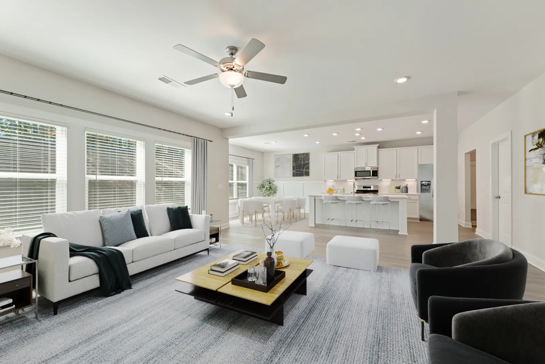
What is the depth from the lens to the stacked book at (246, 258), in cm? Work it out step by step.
Edge pixels: (236, 260), (256, 252)
Physical span across the line of sight ≈ 25.5 cm
Span in the image = √((256 - 236)² + (260 - 252)²) = 22 px
Focal length ≈ 240 px
Distance = focal length × physical span / span in the image = 240 × 25.5 / 22 = 278.2 cm
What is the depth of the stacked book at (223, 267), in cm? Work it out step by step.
Edge pixels: (209, 273), (237, 260)
Physical span across the line of sight ≈ 31.4 cm
Span in the image = √((237 - 209)² + (273 - 260)²) = 31 px
Distance = focal length × physical span / span in the image = 240 × 31.4 / 31 = 243.1 cm
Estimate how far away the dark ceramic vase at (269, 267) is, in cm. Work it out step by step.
Edge pixels: (268, 251), (268, 283)
Physical span across the line of sight ≈ 29.4 cm
Span in the image = 283 - 251 = 32 px
Distance = focal length × physical span / span in the image = 240 × 29.4 / 32 = 220.5 cm
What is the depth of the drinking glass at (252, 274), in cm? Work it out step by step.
Edge pixels: (251, 265), (251, 281)
Physical span across the line of sight ≈ 14.9 cm
Span in the image = 281 - 265 = 16 px
Distance = focal length × physical span / span in the image = 240 × 14.9 / 16 = 223.5 cm
